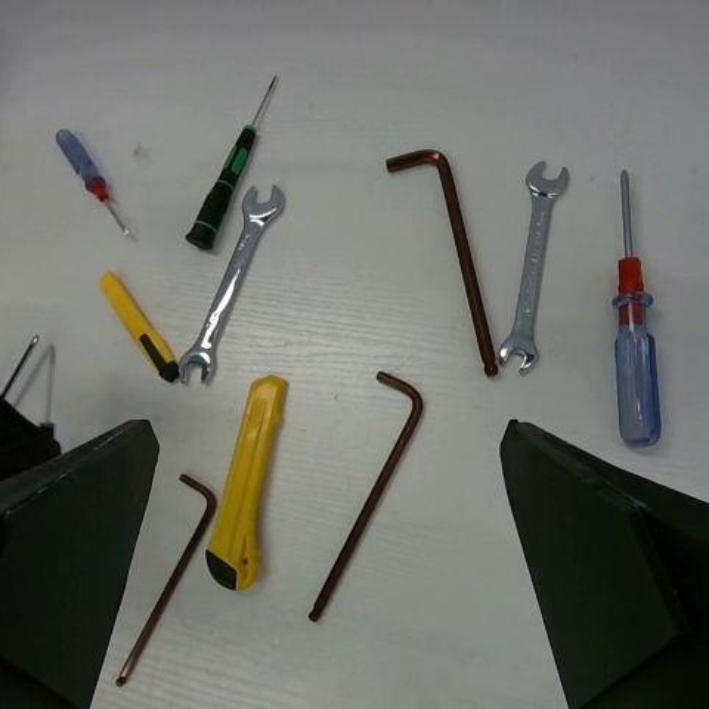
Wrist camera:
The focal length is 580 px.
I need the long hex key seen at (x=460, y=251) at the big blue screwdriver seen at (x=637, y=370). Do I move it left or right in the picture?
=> Right.
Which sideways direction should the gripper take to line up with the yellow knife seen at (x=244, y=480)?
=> Left.
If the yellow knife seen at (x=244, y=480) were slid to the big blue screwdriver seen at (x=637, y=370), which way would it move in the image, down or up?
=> Up.
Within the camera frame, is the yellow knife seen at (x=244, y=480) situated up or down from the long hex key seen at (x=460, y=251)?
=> Down.
